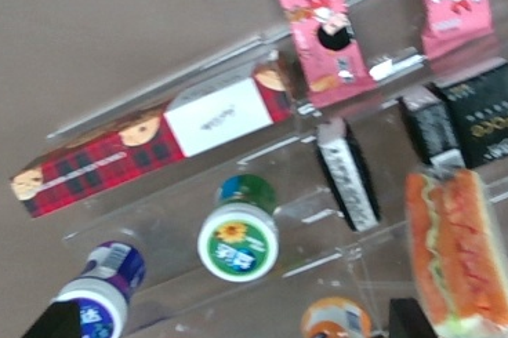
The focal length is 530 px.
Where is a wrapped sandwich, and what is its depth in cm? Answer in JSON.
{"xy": [461, 261], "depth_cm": 31.1}
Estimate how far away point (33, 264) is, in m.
0.573
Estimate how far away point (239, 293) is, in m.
0.486
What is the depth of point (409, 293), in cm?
55.2
